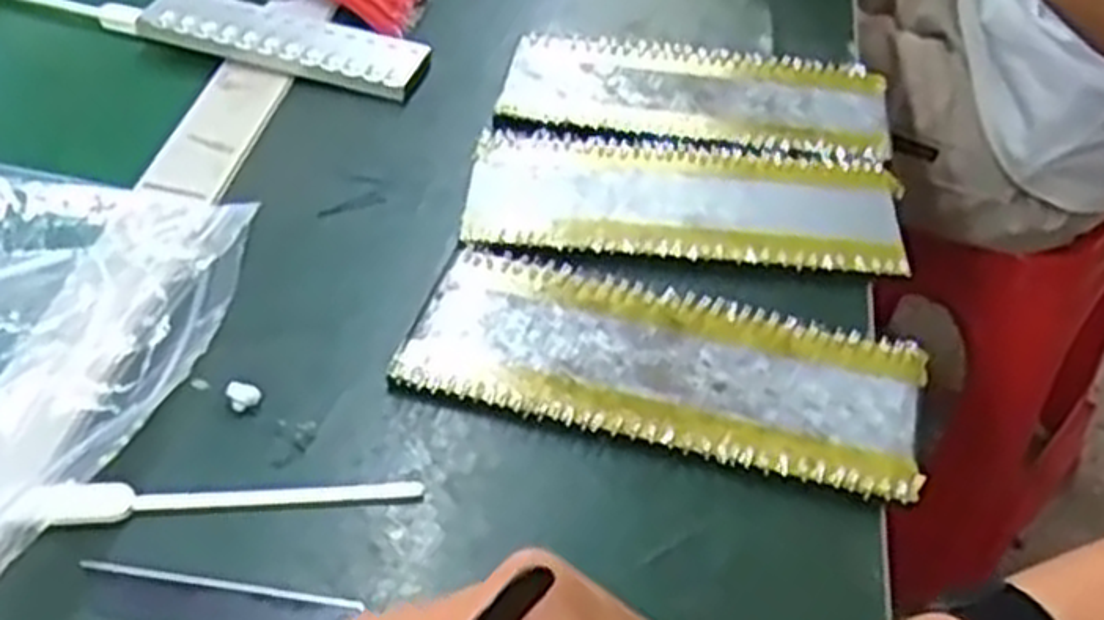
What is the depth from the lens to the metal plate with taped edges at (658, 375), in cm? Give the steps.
Opposite edges: (425, 310), (915, 426)
Real span across the line of sight ≈ 20.3 cm
Span in the image = √((915 − 425)² + (426 − 310)²) = 504 px
Focal length ≈ 1170 px
Depth = focal length × real span ÷ span in the image = 1170 × 20.3 ÷ 504 = 47.1 cm
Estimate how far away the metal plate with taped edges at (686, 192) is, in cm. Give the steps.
Opposite edges: (469, 184), (897, 221)
Real span across the line of sight ≈ 20.2 cm
Span in the image = √((897 − 469)² + (221 − 184)²) = 430 px
Depth = focal length × real span ÷ span in the image = 1170 × 20.2 ÷ 430 = 55.0 cm
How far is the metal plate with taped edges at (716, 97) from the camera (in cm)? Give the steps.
Opposite edges: (507, 72), (886, 115)
Real span across the line of sight ≈ 20.0 cm
Span in the image = √((886 − 507)² + (115 − 72)²) = 381 px
Depth = focal length × real span ÷ span in the image = 1170 × 20.0 ÷ 381 = 61.4 cm
